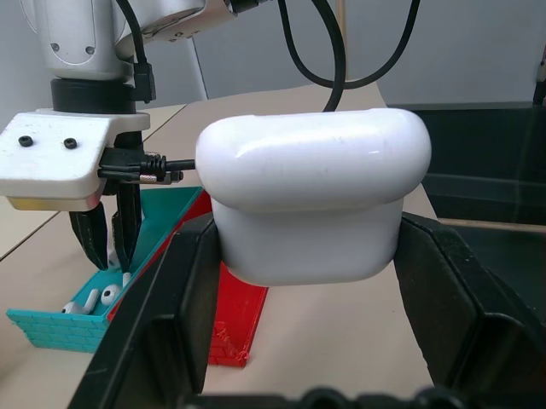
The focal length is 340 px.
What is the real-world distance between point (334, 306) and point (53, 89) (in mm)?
216

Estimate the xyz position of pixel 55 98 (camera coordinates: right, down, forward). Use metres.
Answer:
(-0.134, -0.067, 0.203)

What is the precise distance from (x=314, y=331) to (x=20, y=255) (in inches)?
11.39

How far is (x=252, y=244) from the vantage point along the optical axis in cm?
8.5

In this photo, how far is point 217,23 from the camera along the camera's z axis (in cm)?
23.1

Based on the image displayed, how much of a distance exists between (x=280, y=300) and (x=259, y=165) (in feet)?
0.507

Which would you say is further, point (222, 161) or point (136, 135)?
point (136, 135)

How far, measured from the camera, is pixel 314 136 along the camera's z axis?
7.0 centimetres

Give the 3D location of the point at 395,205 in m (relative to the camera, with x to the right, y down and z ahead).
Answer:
(0.030, 0.000, 0.083)

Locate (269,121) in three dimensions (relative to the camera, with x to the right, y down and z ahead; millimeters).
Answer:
(-1, -19, 73)

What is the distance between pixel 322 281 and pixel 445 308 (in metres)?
0.034

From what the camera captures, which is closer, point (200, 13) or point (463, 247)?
point (463, 247)

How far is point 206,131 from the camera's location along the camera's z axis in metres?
0.074

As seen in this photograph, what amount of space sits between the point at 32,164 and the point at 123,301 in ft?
0.423

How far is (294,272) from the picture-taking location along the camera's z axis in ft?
0.293

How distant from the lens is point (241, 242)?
0.086m

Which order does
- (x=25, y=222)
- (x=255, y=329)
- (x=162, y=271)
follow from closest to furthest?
(x=162, y=271) < (x=255, y=329) < (x=25, y=222)

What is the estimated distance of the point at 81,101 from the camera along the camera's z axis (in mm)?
201

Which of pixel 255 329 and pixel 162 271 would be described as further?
pixel 255 329

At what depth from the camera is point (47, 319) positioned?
7.35 inches

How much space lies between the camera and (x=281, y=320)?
19.5 cm

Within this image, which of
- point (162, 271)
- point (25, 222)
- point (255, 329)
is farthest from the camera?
point (25, 222)

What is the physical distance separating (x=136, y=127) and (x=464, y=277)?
202 millimetres
